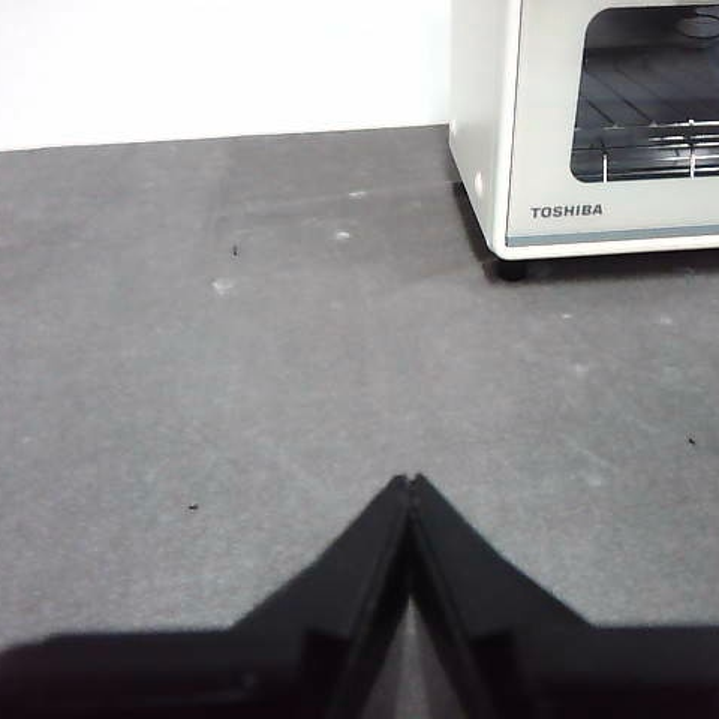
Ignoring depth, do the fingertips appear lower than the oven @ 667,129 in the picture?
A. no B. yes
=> B.
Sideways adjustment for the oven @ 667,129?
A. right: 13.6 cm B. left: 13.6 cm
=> A.
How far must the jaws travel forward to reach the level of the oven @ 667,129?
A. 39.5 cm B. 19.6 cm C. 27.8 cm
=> C.
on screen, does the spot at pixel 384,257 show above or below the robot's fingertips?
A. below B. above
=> B.
